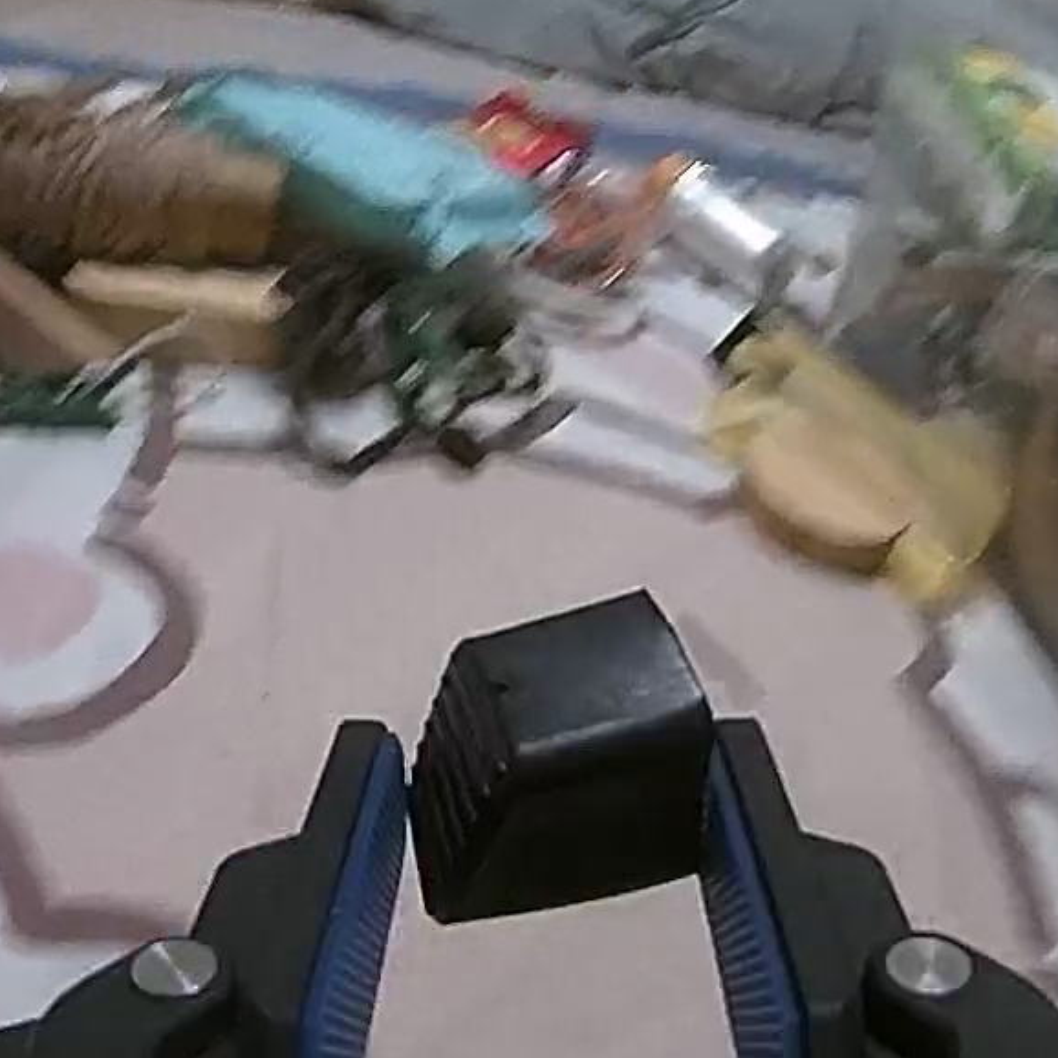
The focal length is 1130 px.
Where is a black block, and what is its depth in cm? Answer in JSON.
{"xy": [564, 756], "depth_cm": 10.5}
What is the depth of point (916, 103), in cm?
47.5
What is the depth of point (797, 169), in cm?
70.6
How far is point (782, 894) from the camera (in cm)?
8.6
